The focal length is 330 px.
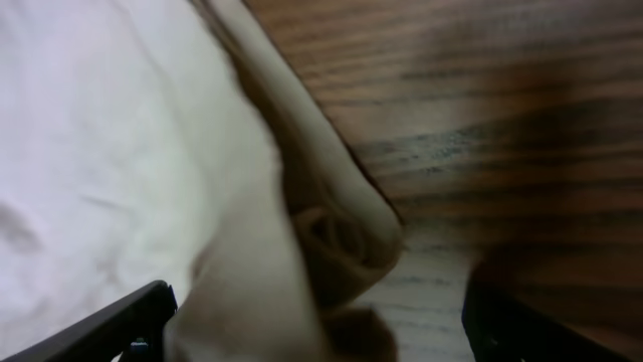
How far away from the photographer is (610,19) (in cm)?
7.3

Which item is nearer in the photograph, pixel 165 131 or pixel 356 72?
pixel 356 72

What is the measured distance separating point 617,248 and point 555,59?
50 millimetres

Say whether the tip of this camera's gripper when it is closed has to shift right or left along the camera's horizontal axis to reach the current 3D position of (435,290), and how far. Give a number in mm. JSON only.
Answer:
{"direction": "right", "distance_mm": 38}

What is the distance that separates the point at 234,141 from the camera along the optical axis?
0.124 metres

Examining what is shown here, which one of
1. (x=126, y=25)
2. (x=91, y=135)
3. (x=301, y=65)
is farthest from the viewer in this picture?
(x=91, y=135)

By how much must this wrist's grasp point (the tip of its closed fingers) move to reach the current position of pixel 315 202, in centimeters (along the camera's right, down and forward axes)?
(-0.1, -2.7, 2.0)

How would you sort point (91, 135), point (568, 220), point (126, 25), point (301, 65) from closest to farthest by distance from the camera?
point (568, 220) → point (301, 65) → point (126, 25) → point (91, 135)

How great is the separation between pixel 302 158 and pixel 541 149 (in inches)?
2.75

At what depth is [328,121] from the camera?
0.108 meters

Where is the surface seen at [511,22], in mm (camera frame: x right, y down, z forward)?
(48, -39, 81)

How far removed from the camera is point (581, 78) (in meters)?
0.078

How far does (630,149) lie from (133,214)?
0.187 meters

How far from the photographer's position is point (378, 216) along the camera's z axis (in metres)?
0.107

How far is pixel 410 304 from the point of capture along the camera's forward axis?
0.110 meters

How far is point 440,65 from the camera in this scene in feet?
0.295

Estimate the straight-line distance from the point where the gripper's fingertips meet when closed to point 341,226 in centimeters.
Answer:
2.7

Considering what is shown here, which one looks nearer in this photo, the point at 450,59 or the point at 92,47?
the point at 450,59

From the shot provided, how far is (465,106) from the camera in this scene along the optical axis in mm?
90

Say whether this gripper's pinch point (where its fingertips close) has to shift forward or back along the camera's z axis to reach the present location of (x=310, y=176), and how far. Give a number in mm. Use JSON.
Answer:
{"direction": "forward", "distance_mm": 19}

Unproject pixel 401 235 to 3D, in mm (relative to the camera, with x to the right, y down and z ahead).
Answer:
(27, 18, 106)

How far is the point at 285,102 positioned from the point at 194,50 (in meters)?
0.043

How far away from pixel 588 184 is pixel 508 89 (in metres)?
0.031

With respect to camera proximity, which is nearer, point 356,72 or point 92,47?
point 356,72

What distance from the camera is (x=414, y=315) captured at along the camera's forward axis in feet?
0.362

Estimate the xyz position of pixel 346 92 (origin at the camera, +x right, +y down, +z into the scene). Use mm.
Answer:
(9, -28, 103)
